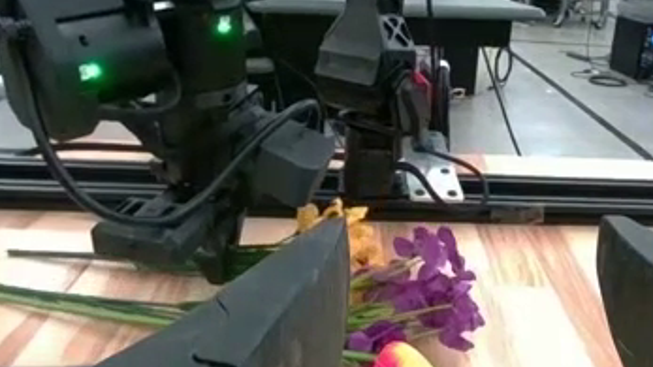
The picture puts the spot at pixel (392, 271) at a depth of 418 mm.
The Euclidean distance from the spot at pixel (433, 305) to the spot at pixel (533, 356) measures 73 mm.
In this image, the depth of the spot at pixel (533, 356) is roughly 387 mm.
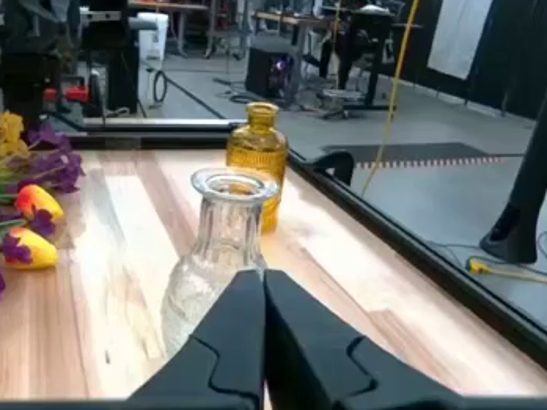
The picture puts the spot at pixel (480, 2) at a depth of 5026 mm.
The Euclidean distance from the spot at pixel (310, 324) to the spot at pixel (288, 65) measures 4799 mm.
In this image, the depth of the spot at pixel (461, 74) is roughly 5273 mm.
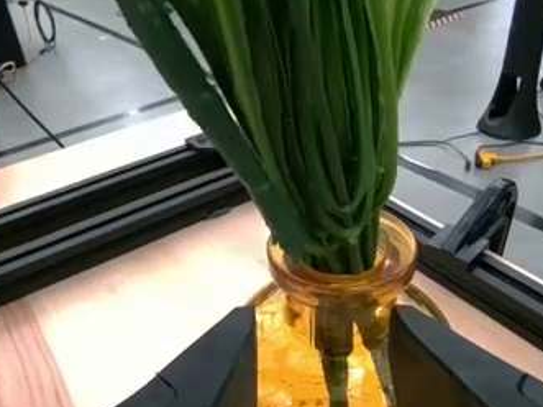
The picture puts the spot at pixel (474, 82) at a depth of 3006 mm.
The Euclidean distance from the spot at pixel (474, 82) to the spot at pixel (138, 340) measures 3085 mm.
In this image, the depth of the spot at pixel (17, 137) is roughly 2383 mm.
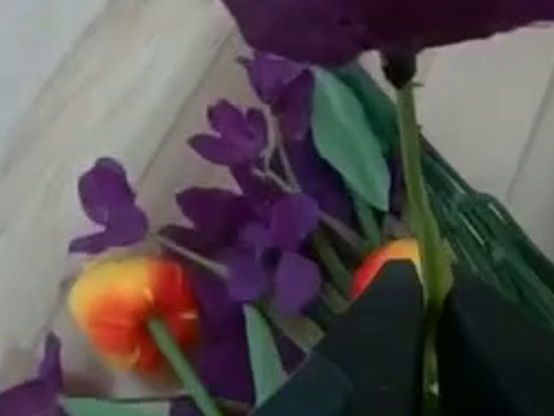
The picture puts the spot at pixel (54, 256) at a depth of 250 mm.
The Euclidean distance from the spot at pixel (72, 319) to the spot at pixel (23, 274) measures 24 mm.
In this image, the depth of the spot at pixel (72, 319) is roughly 240 mm.
